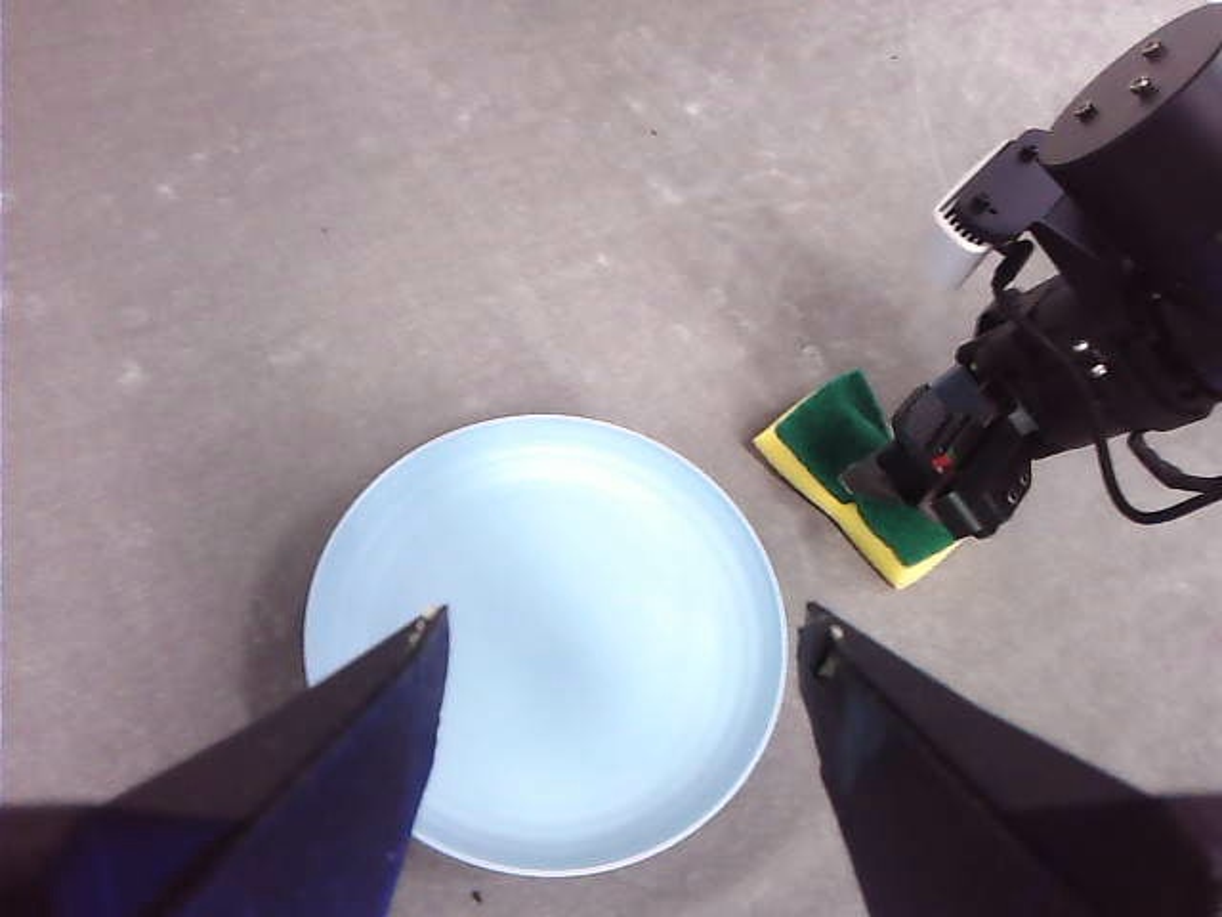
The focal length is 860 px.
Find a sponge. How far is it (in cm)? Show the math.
Position in the image: (833, 428)
Edge pixels: (802, 400), (921, 578)
Apparent size = √((921 − 802)² + (578 − 400)²) = 214 px
Physical size ≈ 10.4 cm
Depth = focal length × physical size ÷ apparent size = 860 × 10.4 ÷ 214 = 41.8 cm
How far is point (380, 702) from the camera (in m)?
0.100
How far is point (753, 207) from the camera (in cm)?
57.0
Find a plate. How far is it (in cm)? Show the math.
Position in the image: (604, 581)
Edge pixels: (423, 447), (686, 833)
Apparent size = √((686 − 423)² + (833 − 447)²) = 467 px
Physical size ≈ 20.3 cm
Depth = focal length × physical size ÷ apparent size = 860 × 20.3 ÷ 467 = 37.4 cm
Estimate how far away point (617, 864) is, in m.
0.329
